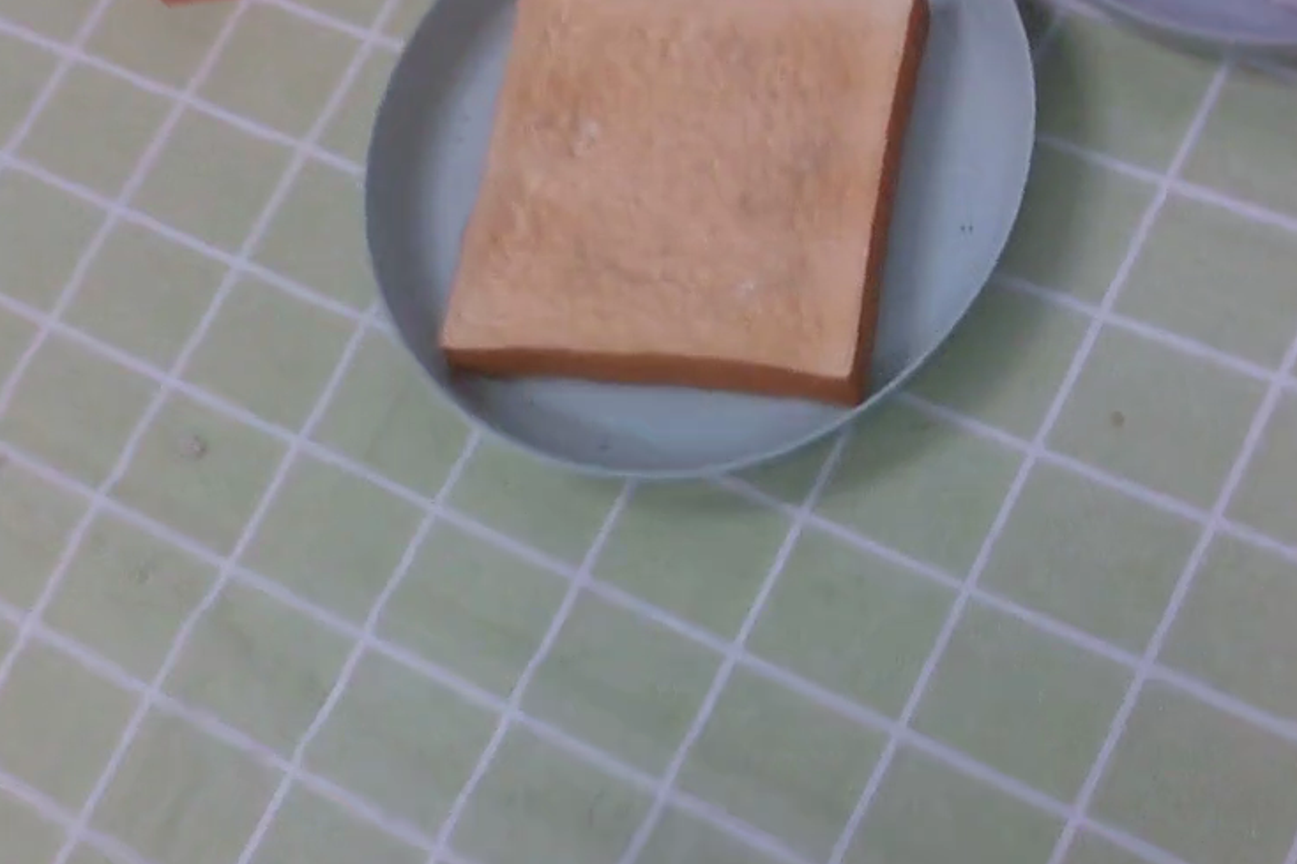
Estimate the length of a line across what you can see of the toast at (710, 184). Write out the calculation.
Physical size ~ 11.4 cm
Edges: (486, 166), (891, 199)
Apparent size = sqrt((891 - 486)**2 + (199 - 166)**2) = 406 px
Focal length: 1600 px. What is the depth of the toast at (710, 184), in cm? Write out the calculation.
Distance = focal length * physical size / apparent size = 1600 * 11.4 / 406 = 44.9 cm
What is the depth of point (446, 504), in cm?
44.2
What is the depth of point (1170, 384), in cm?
40.8
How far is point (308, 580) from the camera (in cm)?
44.5
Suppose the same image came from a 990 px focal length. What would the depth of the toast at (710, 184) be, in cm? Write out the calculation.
Distance = focal length * physical size / apparent size = 990 * 11.4 / 406 = 27.8 cm
